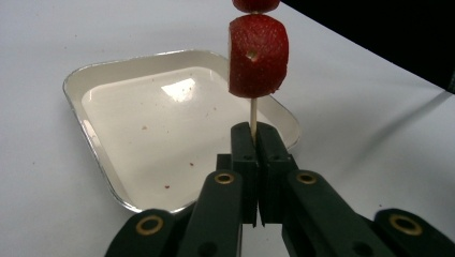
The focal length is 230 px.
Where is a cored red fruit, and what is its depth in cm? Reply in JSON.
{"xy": [258, 35], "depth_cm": 8.0}
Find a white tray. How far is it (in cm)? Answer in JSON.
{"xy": [157, 109], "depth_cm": 19.6}
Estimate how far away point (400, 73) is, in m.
0.379
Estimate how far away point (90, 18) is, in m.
0.289
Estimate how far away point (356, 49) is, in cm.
41.8
